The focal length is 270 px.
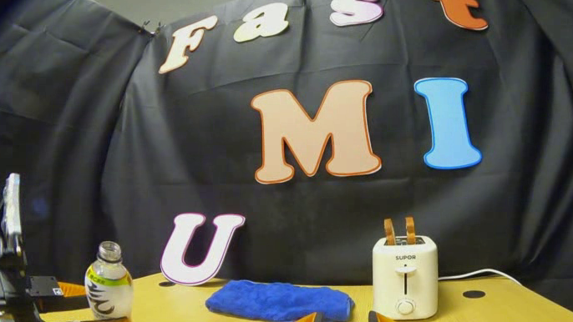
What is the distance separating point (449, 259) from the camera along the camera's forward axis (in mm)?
560

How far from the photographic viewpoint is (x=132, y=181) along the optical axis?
41.68 inches

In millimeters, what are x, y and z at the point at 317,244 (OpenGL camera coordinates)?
(87, -278, -747)

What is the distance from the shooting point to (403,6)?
0.834 m

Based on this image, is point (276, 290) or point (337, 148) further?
point (337, 148)

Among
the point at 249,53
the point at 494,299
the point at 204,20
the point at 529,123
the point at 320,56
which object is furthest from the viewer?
the point at 204,20

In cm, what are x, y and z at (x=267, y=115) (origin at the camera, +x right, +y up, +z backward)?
(-6.5, 16.7, -86.4)

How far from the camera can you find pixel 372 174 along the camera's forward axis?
0.704 metres

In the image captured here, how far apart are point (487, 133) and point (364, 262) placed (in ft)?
1.786

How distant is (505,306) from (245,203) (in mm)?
778

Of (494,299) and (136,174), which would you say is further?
(136,174)

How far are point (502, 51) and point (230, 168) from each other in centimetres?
101.0

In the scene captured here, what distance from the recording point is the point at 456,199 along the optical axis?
582mm

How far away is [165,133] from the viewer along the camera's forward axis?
3.403 feet

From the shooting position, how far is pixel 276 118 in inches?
33.38

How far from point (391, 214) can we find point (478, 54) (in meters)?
0.670

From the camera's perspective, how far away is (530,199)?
474mm

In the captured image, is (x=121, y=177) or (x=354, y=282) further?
(x=121, y=177)

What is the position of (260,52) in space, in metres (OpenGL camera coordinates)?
(-0.122, 0.479, -0.977)

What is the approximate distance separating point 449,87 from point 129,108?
136.1 centimetres

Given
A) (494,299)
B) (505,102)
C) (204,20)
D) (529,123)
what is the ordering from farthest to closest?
1. (204,20)
2. (505,102)
3. (529,123)
4. (494,299)

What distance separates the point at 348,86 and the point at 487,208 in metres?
0.571

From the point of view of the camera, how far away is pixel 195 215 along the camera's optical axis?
0.902 m
